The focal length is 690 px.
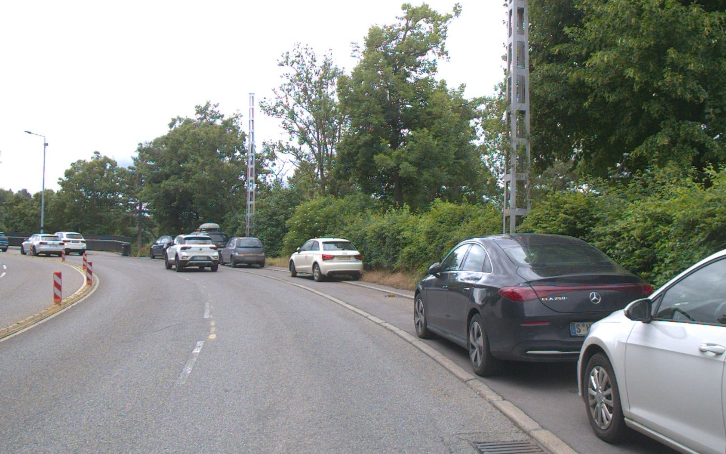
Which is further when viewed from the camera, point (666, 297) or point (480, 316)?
point (480, 316)

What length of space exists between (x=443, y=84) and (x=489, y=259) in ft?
73.1

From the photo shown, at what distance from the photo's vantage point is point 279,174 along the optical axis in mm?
43138

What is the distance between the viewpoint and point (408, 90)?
29.3 metres

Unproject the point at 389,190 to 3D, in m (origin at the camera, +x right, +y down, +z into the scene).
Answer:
(1.14, -1.51, 30.50)

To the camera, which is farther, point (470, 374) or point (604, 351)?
point (470, 374)

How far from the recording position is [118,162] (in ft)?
228

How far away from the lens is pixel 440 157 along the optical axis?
90.8 feet

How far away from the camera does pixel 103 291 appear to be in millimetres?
19100

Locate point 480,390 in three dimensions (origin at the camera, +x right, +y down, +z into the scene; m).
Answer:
(1.17, 1.54, 6.89)

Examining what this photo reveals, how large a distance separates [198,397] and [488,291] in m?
3.12

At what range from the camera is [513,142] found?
13536mm

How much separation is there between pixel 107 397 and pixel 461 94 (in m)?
25.5

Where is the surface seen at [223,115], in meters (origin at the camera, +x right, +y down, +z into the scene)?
(-9.68, -7.35, 48.15)

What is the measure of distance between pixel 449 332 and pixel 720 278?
5.01 meters

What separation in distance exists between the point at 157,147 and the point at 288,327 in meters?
38.3

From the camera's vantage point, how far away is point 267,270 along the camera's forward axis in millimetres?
31084

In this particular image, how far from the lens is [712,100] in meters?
11.5

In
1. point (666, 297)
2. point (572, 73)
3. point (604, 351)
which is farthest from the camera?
point (572, 73)

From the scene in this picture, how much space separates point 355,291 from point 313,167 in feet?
91.0

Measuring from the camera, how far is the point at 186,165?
136ft

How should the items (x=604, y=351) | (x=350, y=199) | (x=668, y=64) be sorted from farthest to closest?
1. (x=350, y=199)
2. (x=668, y=64)
3. (x=604, y=351)
